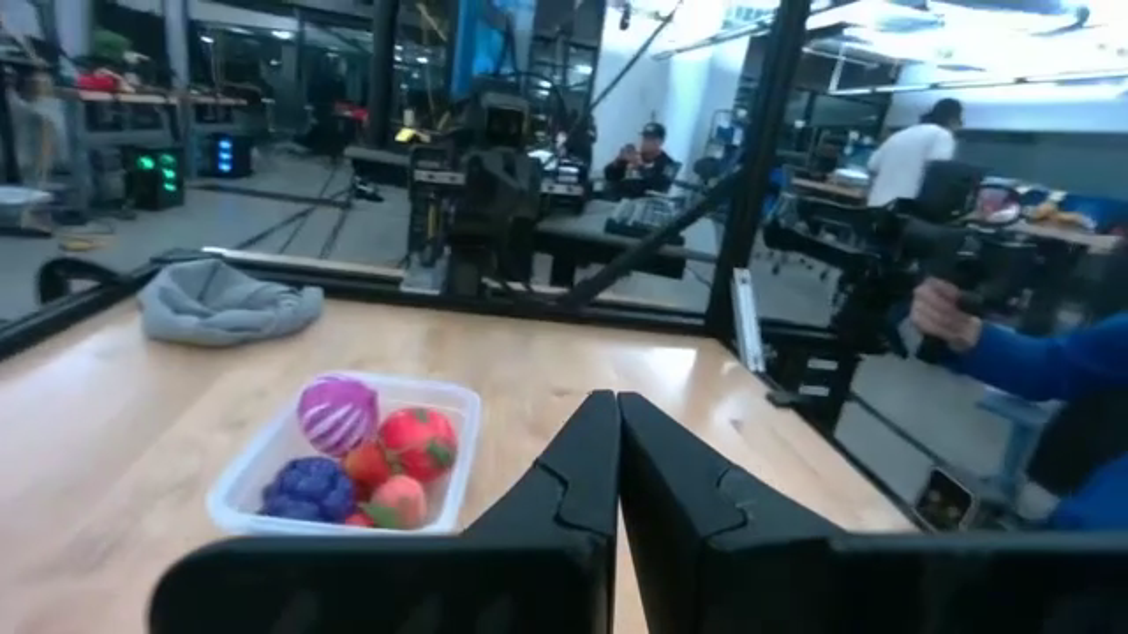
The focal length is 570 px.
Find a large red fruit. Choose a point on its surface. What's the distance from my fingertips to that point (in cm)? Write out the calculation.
Where the fingertips would meet: at (621, 421), depth ≈ 11.0 cm
Large red fruit: at (416, 439), depth ≈ 36.7 cm
Ahead = object depth − fingertip depth = 36.7 − 11.0 = 25.7 cm
Right of the fingertips ≈ -10.8 cm
Down from the fingertips ≈ 5.7 cm
Straight-line distance = √(ahead² + right² + down²) = √(25.7² + (-10.8)² + 5.7²) = 28.5 cm
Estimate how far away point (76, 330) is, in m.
0.523
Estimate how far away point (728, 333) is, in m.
0.819
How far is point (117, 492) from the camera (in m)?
0.339
